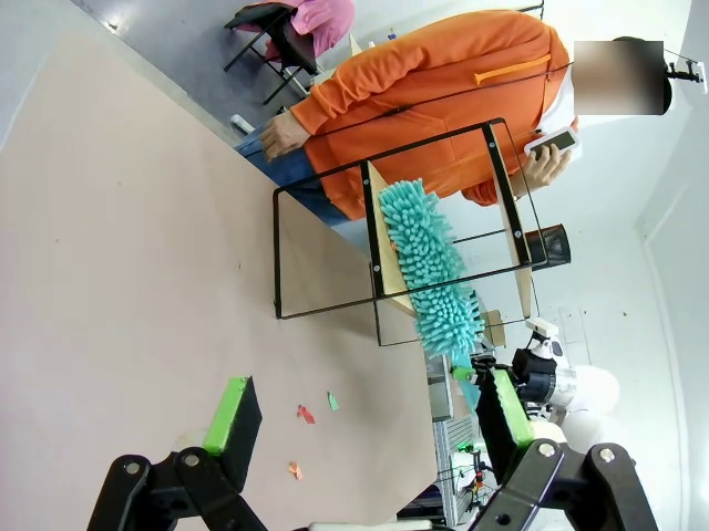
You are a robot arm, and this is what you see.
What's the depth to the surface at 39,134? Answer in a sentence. Along the camera's viewing axis, the surface at 39,134 is 246 mm out.
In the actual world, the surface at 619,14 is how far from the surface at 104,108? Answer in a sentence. From the surface at 619,14 to the surface at 104,108 it is 2912 mm.
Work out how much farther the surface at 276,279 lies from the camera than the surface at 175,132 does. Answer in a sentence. The distance from the camera to the surface at 276,279 exceeds that to the surface at 175,132 by 138 mm.
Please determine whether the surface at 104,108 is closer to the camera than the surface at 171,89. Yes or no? Yes.
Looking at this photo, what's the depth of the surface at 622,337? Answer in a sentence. The camera sees the surface at 622,337 at a depth of 3330 mm.
